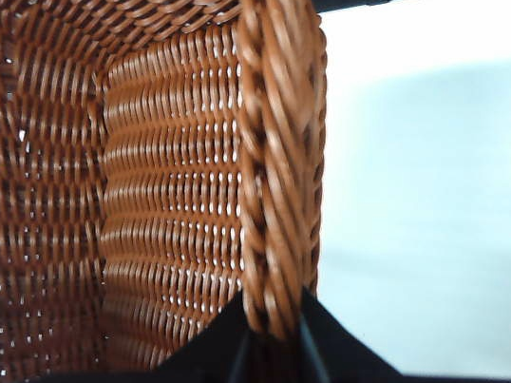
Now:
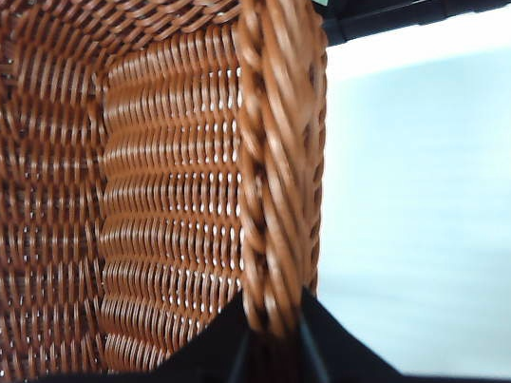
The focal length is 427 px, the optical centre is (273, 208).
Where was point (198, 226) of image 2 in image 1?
moved
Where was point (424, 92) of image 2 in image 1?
out of view
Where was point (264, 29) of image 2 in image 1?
moved
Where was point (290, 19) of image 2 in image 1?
moved
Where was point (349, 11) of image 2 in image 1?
out of view
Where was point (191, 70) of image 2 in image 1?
moved
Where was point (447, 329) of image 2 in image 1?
out of view
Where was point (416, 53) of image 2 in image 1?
out of view
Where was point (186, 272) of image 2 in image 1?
moved
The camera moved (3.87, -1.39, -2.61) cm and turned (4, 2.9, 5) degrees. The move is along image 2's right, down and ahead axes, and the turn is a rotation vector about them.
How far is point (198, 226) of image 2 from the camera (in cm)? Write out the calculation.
Match in image 1: it moved, so can't triangulate
Depth ≈ 19.9 cm
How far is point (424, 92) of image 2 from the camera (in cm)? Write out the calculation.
Match in image 1: out of view, so can't triangulate
Depth ≈ 36.3 cm
